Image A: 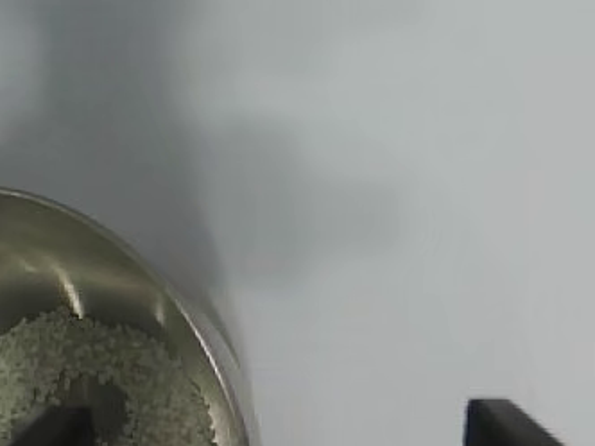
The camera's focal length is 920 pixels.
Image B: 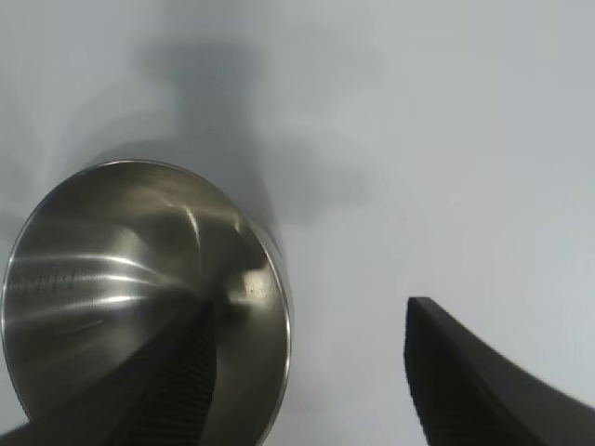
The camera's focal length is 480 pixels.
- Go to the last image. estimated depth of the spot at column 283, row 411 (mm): 346
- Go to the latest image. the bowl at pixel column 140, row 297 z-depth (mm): 361
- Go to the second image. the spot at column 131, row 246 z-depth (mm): 357
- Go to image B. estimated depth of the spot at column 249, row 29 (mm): 364
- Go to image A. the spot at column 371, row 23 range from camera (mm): 353
